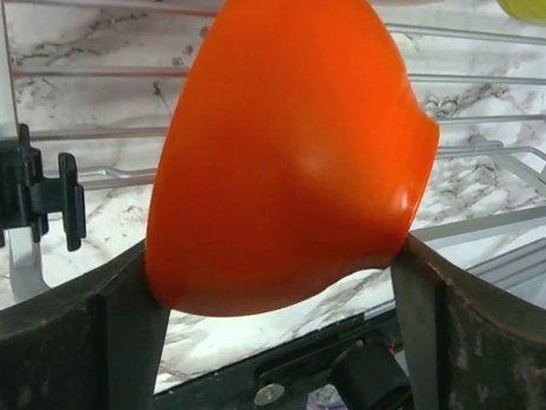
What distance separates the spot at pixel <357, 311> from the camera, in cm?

42.2 centimetres

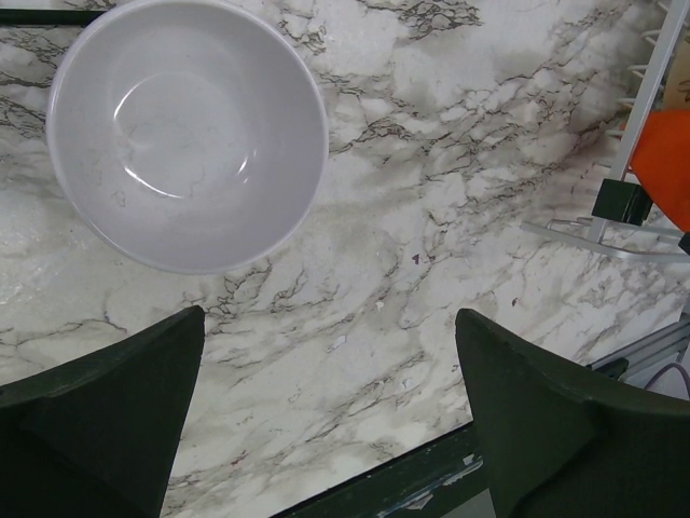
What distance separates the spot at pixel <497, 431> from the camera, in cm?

10.8 centimetres

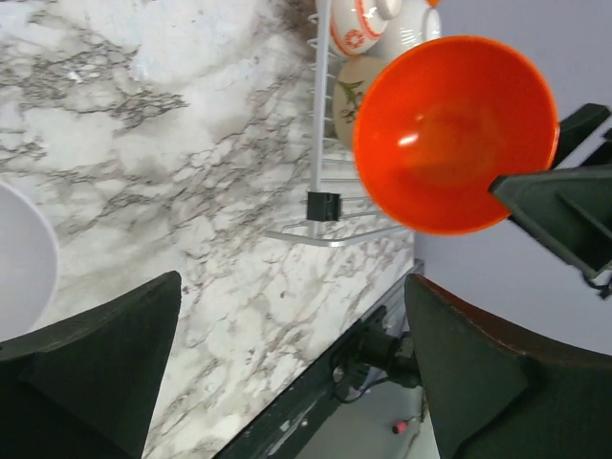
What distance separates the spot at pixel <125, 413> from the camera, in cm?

10.3 centimetres

